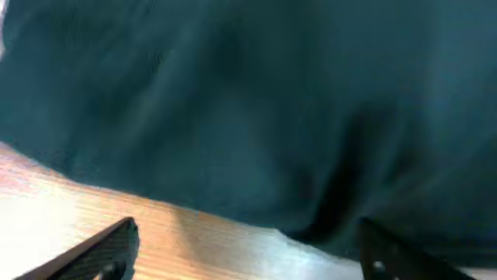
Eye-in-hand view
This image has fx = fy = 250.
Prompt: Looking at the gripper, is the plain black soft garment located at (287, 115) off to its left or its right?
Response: right

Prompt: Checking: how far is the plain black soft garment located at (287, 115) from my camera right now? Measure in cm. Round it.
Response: 12 centimeters

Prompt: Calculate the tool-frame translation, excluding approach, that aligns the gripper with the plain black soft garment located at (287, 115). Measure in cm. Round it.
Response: right: 2 centimeters, then up: 3 centimeters

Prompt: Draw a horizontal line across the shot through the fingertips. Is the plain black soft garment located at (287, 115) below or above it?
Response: above

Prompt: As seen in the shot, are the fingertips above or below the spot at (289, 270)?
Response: above

